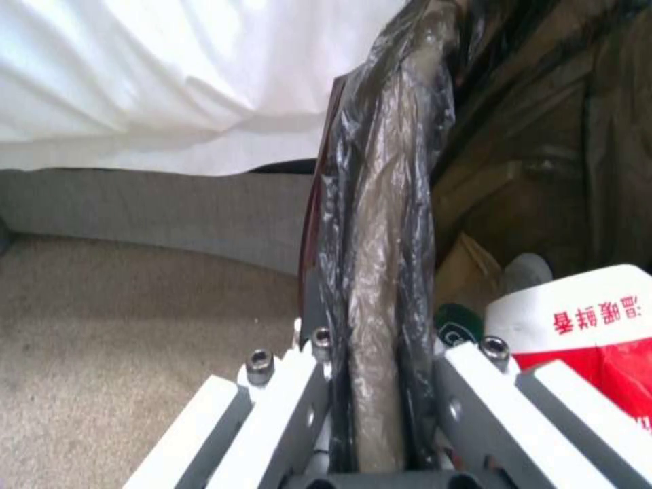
The distance from the camera to the surface at (599, 177) is 218 millimeters.
The surface at (553, 142) has a depth from the camera of 219 millimeters.
From where the picture was taken, the surface at (587, 147) is about 213 millimeters away.
The surface at (161, 350) and the surface at (500, 272) differ in depth, and the closer of them is the surface at (500, 272).
Measured in 3D, the distance from the surface at (553, 142) to the surface at (475, 261) is 88 millimeters.
